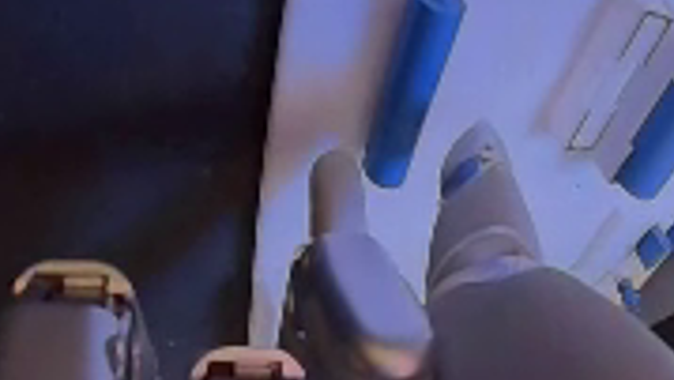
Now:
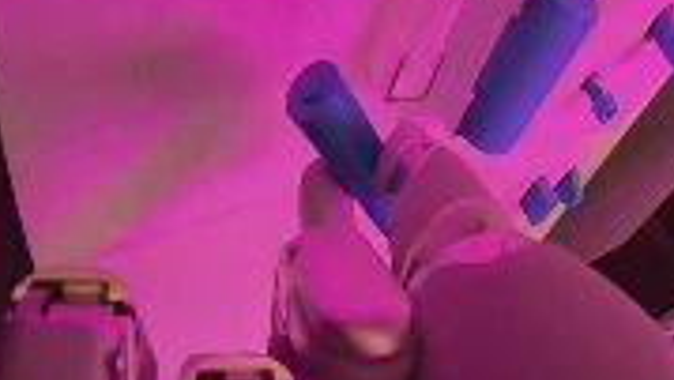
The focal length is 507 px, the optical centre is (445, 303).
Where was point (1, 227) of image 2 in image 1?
[229, 229]
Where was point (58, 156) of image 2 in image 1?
[304, 169]
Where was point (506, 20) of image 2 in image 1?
[664, 86]
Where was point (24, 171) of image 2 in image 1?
[271, 179]
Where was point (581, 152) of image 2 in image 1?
out of view
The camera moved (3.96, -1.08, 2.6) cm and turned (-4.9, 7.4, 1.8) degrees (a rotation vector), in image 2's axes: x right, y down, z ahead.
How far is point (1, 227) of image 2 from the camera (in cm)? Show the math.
Same point in image 1: (229, 229)
Lens distortion: too large to triangulate
Depth ≈ 11.1 cm
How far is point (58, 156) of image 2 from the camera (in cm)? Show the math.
Same point in image 1: (304, 169)
Lens distortion: too large to triangulate
Depth ≈ 10.6 cm
